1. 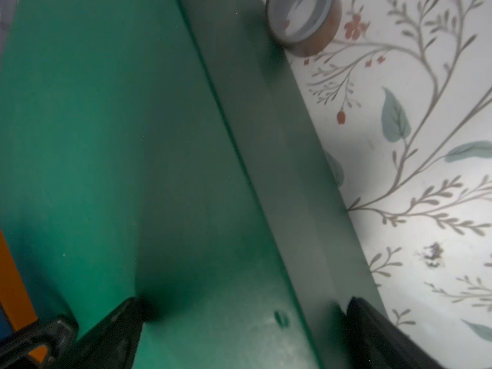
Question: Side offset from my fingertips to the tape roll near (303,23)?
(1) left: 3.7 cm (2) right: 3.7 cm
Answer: 2

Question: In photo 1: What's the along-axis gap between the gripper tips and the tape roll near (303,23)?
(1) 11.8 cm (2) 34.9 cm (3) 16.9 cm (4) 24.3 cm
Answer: 1

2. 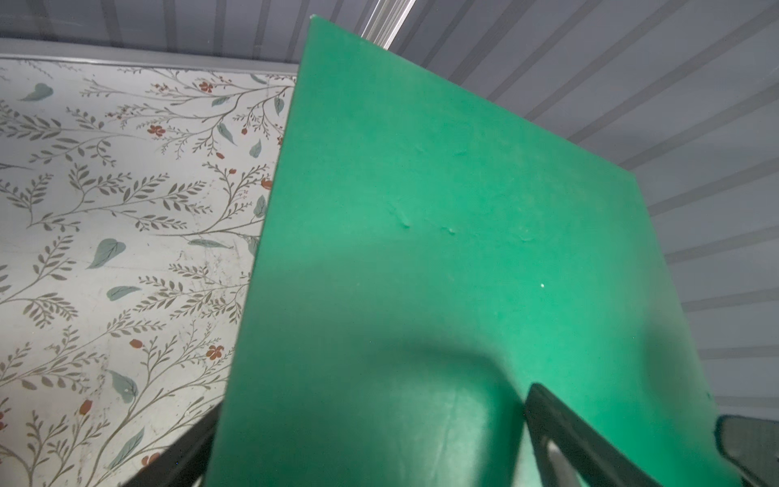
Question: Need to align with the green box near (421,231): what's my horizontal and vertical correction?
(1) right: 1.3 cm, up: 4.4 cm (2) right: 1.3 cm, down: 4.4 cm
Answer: 1

